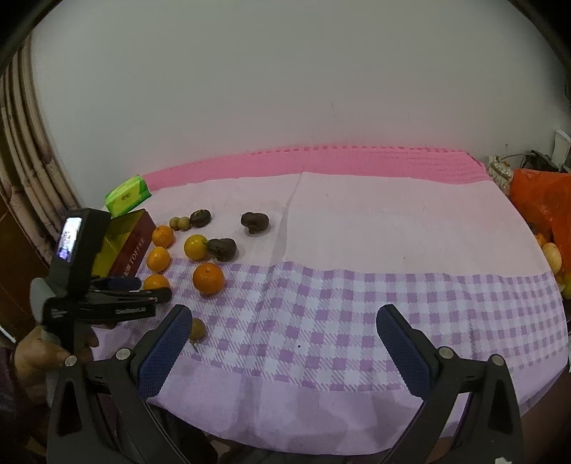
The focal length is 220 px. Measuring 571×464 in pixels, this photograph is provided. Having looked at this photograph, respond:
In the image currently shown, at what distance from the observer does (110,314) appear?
14.4cm

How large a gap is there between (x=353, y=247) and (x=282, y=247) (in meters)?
0.096

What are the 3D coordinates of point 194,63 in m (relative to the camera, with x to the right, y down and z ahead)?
(-0.242, -0.482, 0.407)

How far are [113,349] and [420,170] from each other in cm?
64.7

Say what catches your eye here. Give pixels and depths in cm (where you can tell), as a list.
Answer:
- orange plastic bag [542,203]
- tin [130,249]: 30.1 cm
- small tan fruit [197,329]: 20.9 cm

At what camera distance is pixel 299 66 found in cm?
39.9

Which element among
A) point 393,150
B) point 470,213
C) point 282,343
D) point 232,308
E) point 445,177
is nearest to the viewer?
point 282,343

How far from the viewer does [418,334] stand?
7.2 centimetres

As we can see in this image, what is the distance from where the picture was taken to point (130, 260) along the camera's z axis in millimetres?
296

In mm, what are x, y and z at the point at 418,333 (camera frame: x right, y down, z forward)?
(54, 37, 72)

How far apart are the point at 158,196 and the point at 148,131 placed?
11.24 inches

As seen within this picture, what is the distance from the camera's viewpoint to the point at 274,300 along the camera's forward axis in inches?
9.00

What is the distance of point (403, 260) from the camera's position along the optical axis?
0.250 meters

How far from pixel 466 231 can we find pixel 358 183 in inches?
8.67

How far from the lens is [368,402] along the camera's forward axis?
14.4cm

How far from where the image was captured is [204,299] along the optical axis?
0.842 ft

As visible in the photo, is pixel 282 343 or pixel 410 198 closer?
pixel 282 343

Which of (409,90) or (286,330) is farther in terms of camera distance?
(409,90)
